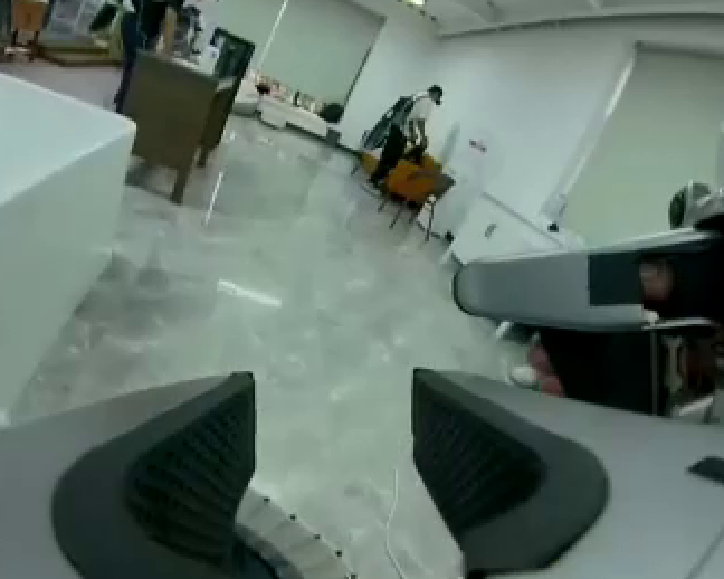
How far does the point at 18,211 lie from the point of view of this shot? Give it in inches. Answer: 17.4
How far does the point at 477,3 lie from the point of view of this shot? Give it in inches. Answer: 121.0
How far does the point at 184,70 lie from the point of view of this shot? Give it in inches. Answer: 51.2
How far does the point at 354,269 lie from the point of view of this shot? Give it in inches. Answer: 84.2
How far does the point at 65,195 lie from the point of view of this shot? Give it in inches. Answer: 24.0
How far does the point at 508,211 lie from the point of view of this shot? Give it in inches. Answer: 94.9
